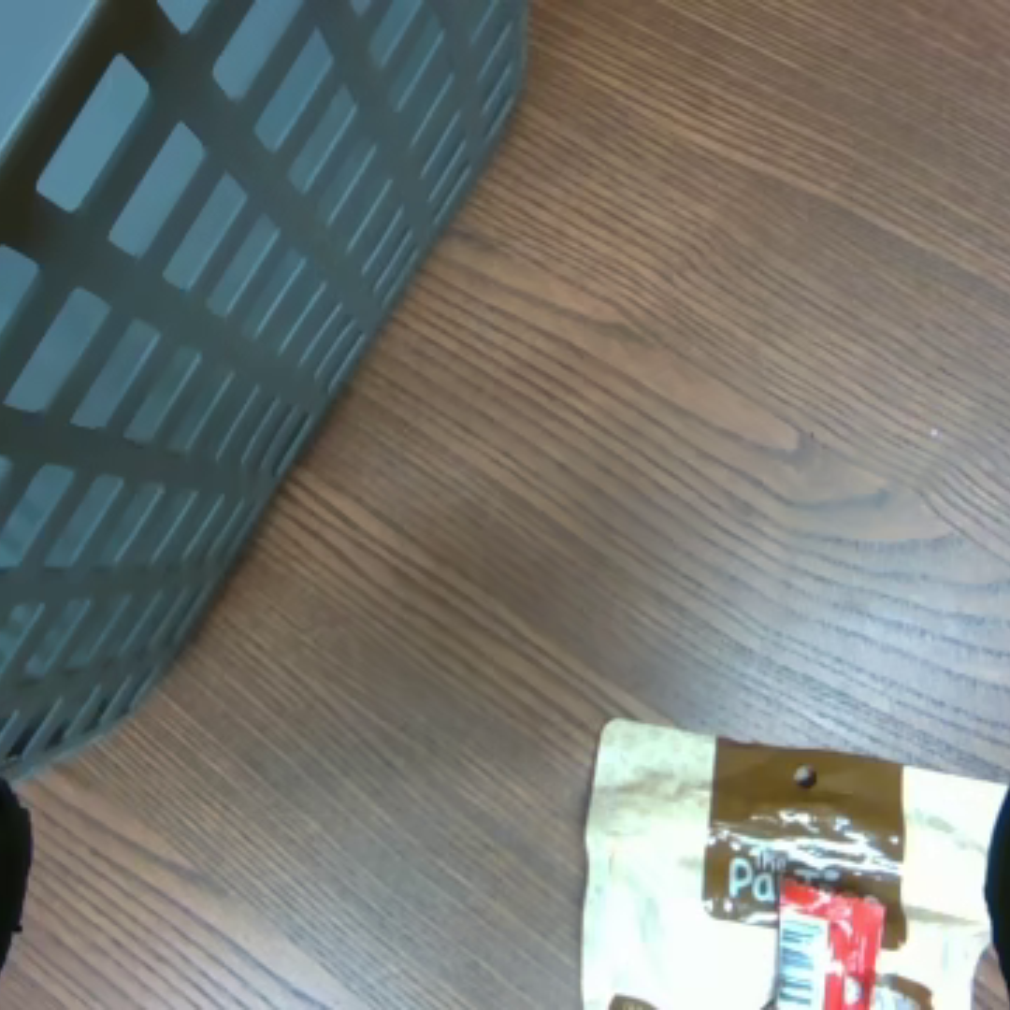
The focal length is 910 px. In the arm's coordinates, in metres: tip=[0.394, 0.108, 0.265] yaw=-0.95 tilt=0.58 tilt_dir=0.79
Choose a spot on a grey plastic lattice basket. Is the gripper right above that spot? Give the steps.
Grey plastic lattice basket: at (18, 237)
Going straight down, the gripper lands at: (570, 666)
Gap right in the picture ≈ -0.080 m
Gap up in the picture ≈ 0.081 m
Picture right, in the arm's axes = (cos(yaw), sin(yaw)) = (cos(-0.95), sin(-0.95)) = (0.582, -0.813)
Picture up, in the arm's axes = (-sin(yaw), cos(yaw)) = (0.813, 0.582)
Move = gap right · picture right + gap up · picture up = -0.080 · (0.582, -0.813) + 0.081 · (0.813, 0.582) = (0.019, 0.112) m
New position = tip + move = (0.394, 0.108) + (0.019, 0.112) = (0.413, 0.220) m
Distance to move = √(0.019² + 0.112²) = 0.114 m
Lined up (within 0.02 m)? 0.114 ≥ 0.02, so no
